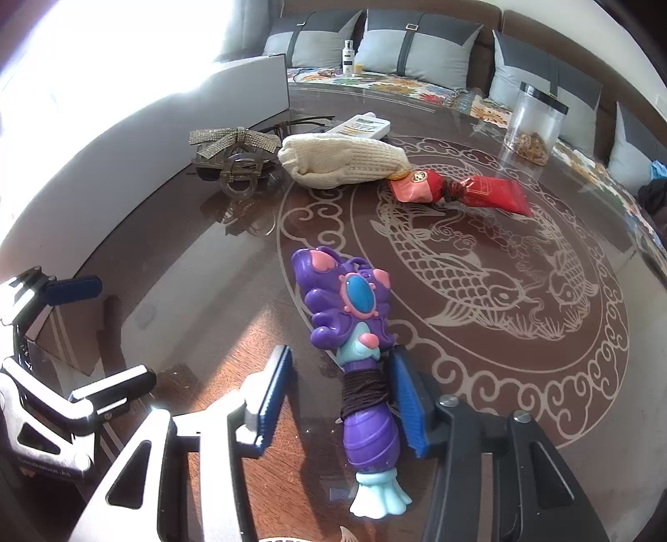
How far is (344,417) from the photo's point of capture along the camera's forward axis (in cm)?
9.6

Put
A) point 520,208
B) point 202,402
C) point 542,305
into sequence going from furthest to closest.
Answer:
point 520,208, point 542,305, point 202,402

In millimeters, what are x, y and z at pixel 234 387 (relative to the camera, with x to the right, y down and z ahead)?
(-53, 52, 116)

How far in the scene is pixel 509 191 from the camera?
0.543 feet

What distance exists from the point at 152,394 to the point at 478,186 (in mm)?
261

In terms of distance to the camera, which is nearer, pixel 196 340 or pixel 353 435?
pixel 353 435

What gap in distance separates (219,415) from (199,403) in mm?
56

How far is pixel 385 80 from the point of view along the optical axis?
2.465ft

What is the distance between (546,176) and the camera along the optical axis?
25.2cm

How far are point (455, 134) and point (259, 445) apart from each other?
15.57 inches

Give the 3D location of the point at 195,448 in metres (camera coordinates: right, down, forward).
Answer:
(-0.048, 0.055, 0.064)

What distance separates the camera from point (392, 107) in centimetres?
34.7

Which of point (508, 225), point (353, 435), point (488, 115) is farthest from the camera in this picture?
point (488, 115)

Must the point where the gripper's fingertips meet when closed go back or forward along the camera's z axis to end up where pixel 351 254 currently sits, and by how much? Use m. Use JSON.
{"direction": "forward", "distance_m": 0.034}

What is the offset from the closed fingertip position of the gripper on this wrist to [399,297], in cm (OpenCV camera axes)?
(3.5, -3.0, 1.7)

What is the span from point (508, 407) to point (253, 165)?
24.0 centimetres

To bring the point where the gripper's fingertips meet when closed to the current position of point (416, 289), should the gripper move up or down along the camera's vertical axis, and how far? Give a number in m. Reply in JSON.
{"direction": "up", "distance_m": 0.034}

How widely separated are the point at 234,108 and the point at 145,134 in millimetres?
129

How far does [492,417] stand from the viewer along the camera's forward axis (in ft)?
0.23

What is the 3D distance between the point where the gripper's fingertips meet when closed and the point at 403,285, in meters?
0.06

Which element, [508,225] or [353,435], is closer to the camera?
[353,435]

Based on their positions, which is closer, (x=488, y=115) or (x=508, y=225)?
(x=508, y=225)

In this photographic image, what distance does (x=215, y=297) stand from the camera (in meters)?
0.15

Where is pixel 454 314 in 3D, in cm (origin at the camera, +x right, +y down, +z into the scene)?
(6.8, 1.7, 13.9)

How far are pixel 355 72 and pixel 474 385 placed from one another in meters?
1.18

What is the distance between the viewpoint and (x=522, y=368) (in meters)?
0.12

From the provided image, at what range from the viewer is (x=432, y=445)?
0.07 meters
